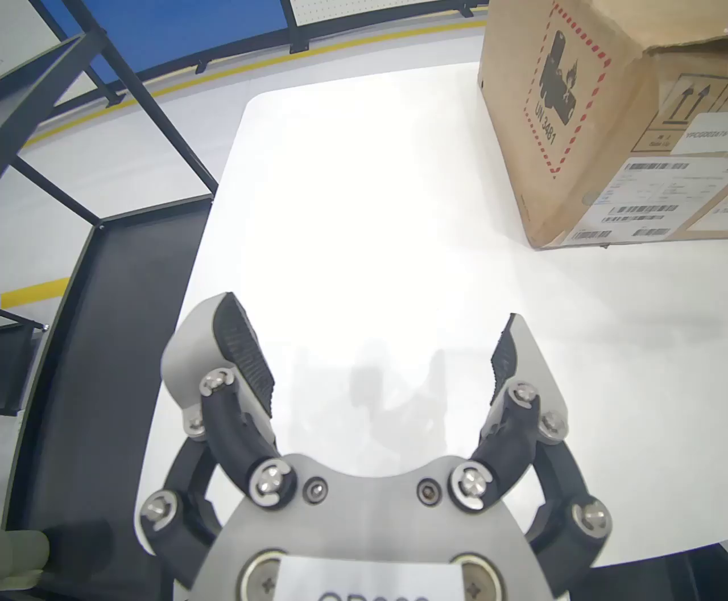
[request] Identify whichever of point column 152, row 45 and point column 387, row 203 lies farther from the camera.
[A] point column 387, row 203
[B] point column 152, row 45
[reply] [B]
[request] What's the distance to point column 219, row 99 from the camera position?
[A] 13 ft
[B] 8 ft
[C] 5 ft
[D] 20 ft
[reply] [C]
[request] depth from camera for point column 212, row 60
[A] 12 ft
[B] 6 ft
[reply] [B]
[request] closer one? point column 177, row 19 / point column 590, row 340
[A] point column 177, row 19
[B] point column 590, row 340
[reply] [B]
